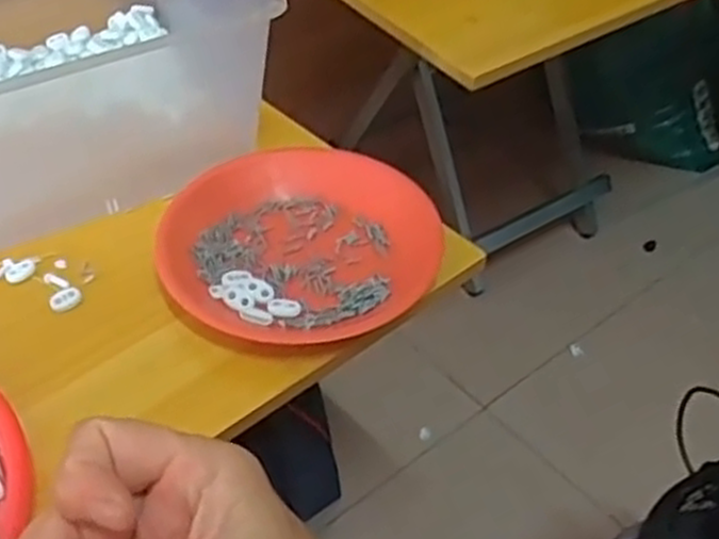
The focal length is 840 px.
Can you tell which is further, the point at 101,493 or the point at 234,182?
the point at 234,182

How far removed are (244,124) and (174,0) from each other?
0.577 feet

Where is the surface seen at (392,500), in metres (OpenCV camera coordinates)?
(0.039, 0.288, 1.044)

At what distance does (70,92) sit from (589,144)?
0.820 m

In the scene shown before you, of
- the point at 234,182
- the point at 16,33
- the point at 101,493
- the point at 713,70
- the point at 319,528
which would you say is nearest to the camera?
the point at 101,493

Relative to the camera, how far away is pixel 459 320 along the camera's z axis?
1.189 metres

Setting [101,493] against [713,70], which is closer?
[101,493]

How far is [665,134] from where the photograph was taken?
1391mm

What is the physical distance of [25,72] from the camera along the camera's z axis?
0.738 meters

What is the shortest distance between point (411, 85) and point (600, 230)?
37.2cm

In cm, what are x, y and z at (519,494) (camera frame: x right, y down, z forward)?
(18.8, 27.0, 102.1)

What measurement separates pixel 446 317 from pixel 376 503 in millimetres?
282

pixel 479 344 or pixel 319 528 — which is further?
pixel 479 344

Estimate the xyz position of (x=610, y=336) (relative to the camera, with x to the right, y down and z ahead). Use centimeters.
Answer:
(33.7, 9.2, 118.6)

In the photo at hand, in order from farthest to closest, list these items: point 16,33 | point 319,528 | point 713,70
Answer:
point 713,70 > point 319,528 > point 16,33

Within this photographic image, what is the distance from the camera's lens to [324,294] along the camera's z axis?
577mm

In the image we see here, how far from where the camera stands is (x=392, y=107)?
45.59 inches

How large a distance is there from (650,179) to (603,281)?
0.578 ft

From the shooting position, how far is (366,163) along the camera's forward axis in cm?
63.7

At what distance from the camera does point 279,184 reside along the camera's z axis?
0.639 metres

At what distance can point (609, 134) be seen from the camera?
130.0 centimetres

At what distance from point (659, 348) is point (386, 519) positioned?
1.426ft

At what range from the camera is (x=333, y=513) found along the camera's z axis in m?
1.045
